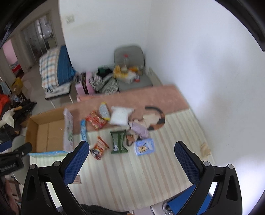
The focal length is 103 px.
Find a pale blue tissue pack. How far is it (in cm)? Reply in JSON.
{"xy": [145, 146], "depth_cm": 48.2}
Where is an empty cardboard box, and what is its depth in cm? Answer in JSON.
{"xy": [46, 132], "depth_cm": 49.6}
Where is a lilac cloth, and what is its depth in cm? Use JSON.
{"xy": [139, 129], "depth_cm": 52.2}
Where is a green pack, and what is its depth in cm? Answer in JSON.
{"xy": [118, 141], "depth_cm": 47.8}
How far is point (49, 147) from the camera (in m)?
0.450
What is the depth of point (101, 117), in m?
0.585
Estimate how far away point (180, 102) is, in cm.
68.8
